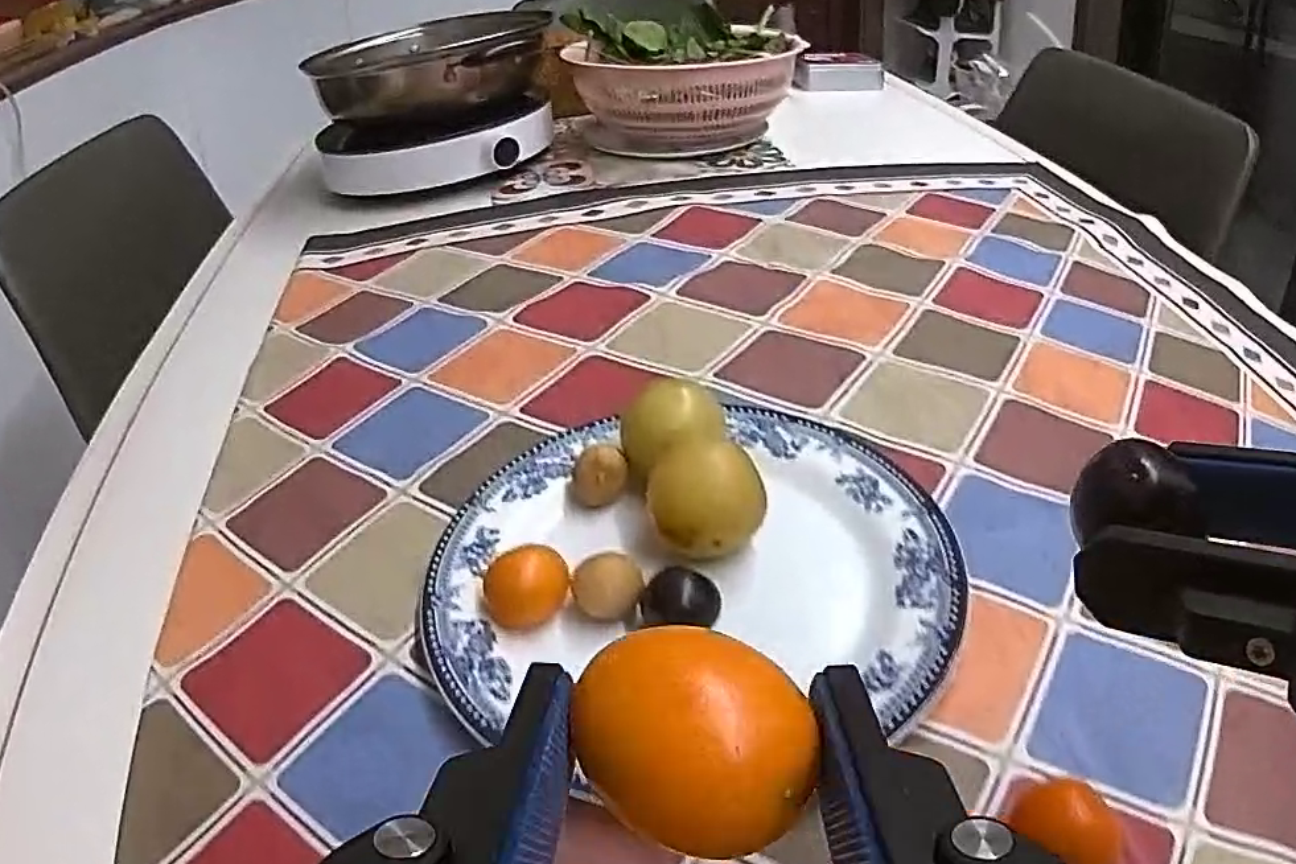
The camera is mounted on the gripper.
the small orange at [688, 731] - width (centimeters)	4
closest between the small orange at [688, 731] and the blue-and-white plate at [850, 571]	small orange
